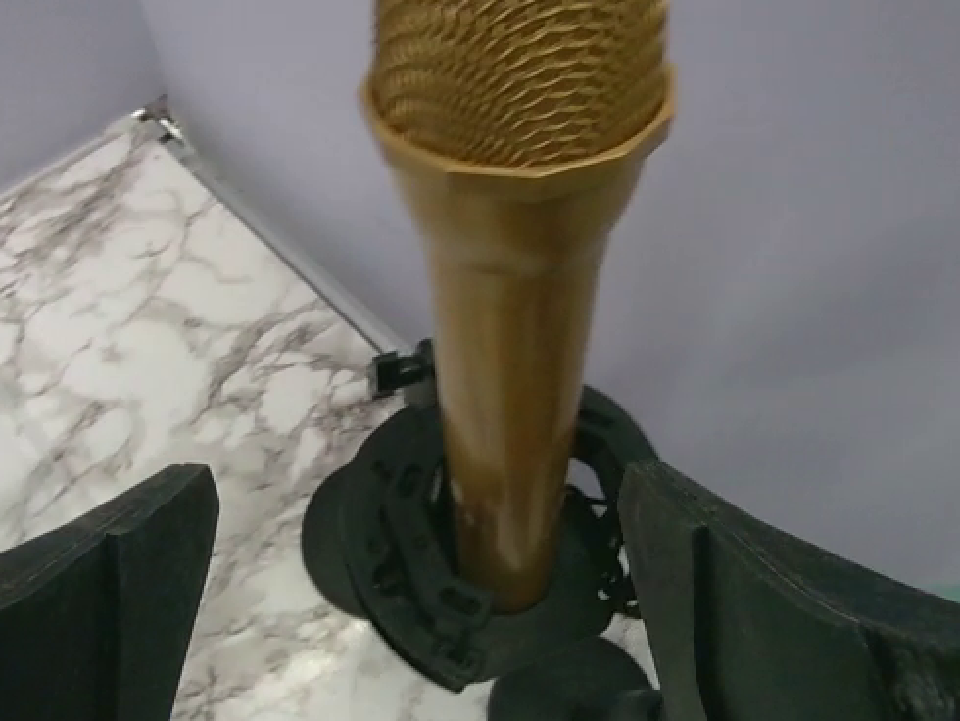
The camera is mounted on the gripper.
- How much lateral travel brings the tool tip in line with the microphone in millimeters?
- 15 mm right
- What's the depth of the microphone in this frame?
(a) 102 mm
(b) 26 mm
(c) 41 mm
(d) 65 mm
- a
